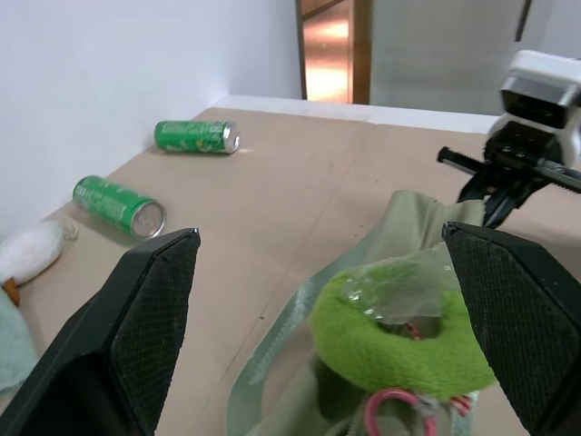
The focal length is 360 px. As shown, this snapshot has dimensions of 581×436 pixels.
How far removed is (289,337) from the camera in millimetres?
330

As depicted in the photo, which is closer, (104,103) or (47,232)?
(47,232)

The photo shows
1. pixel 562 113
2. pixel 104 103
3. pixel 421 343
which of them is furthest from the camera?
pixel 104 103

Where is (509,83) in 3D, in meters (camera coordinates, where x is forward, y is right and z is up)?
(0.238, 0.146, 0.093)

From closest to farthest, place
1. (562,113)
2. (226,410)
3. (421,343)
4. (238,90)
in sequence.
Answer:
(421,343) → (562,113) → (226,410) → (238,90)

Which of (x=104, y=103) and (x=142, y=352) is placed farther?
(x=104, y=103)

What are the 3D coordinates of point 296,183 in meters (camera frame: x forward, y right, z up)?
(0.533, 0.006, 0.056)

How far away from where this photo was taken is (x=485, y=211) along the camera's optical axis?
10.09 inches

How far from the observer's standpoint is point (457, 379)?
0.440 ft

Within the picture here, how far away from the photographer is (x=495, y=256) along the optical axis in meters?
0.079

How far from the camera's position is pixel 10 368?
0.316 meters

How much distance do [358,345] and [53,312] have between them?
1.215 ft

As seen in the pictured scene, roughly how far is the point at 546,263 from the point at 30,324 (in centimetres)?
45.2

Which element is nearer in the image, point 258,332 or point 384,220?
point 384,220

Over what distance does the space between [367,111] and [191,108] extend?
37.0 centimetres

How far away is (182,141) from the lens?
1.994ft

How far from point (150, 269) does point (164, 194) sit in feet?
1.626

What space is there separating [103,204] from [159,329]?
43.9 cm

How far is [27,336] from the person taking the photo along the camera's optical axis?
0.344 meters

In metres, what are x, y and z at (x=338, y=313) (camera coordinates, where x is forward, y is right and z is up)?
(0.153, 0.019, -0.040)

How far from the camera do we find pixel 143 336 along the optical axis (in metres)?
0.067

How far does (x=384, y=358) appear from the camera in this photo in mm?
139

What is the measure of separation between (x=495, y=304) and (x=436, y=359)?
0.069m
